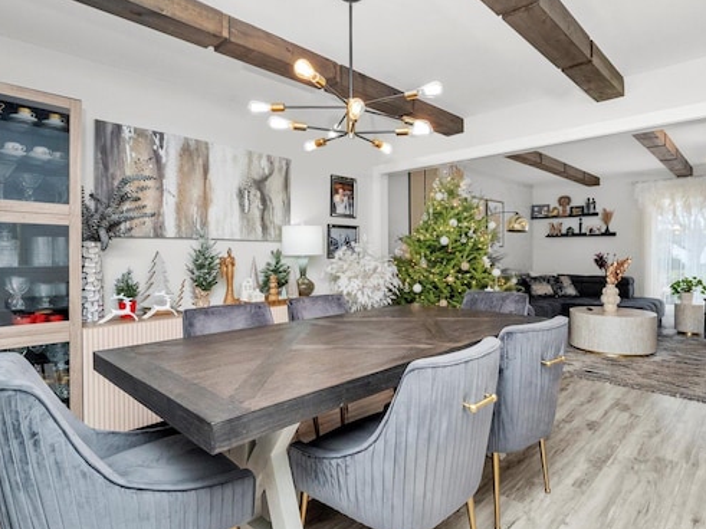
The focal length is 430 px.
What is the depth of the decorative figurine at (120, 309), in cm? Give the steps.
Opposite edges: (97, 322), (138, 318)
Physical span ≈ 26.7 cm
Span in the image = √((138 − 97)² + (322 − 318)²) = 41 px
Depth = focal length × physical span / span in the image = 430 × 26.7 / 41 = 280.0 cm
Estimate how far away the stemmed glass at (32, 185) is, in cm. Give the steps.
Opposite edges: (31, 172), (31, 201)
Physical span ≈ 15.9 cm
Span in the image = 201 − 172 = 29 px
Depth = focal length × physical span / span in the image = 430 × 15.9 / 29 = 235.8 cm
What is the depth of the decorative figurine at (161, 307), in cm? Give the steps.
Opposite edges: (142, 314), (177, 314)
Physical span ≈ 24.1 cm
Span in the image = 177 − 142 = 35 px
Depth = focal length × physical span / span in the image = 430 × 24.1 / 35 = 296.1 cm
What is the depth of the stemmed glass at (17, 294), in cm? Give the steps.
Opposite edges: (16, 276), (16, 310)
Physical span ≈ 19.2 cm
Span in the image = 310 − 276 = 34 px
Depth = focal length × physical span / span in the image = 430 × 19.2 / 34 = 242.8 cm
